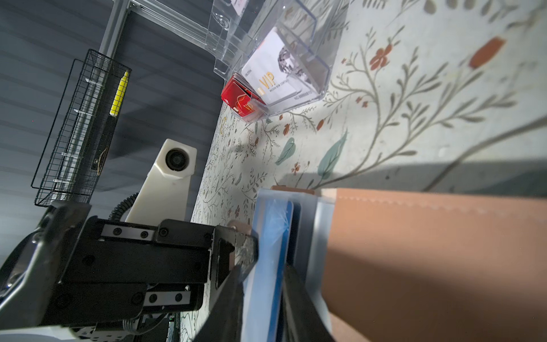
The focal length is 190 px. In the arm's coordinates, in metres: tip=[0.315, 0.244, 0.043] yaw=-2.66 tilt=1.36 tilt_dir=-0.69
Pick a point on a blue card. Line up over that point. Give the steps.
Blue card: at (276, 233)
Spot straight below the gripper: (281, 278)
Error right in the image ≈ 0.000 m
Error up in the image ≈ 0.021 m
Image right, in the arm's axes = (cos(yaw), sin(yaw)) = (cos(-2.66), sin(-2.66)) = (-0.886, -0.463)
Image up, in the arm's axes = (-sin(yaw), cos(yaw)) = (0.463, -0.886)
Move = error right * image right + error up * image up = 0.000 * (-0.886, -0.463) + 0.021 * (0.463, -0.886) = (0.010, -0.019) m
New position = tip + move = (0.315, 0.244) + (0.010, -0.019) = (0.325, 0.225) m
Distance to move = sqrt(0.010^2 + (-0.019)^2) = 0.021 m
Lined up already (within 0.02 m)? 0.021 >= 0.02, so no
